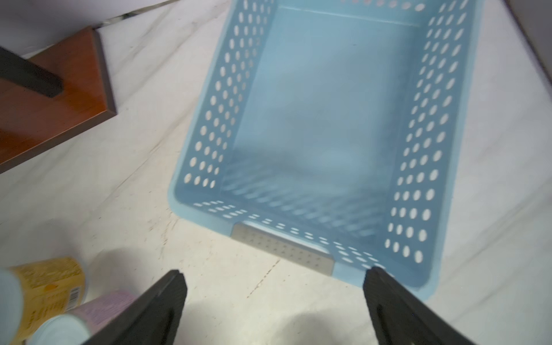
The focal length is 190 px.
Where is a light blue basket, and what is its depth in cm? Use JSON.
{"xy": [338, 83], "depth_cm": 24.9}
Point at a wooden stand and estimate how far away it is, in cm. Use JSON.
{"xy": [77, 113], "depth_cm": 28.2}
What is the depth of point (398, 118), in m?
0.23
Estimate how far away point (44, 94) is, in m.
0.29
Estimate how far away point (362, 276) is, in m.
0.14
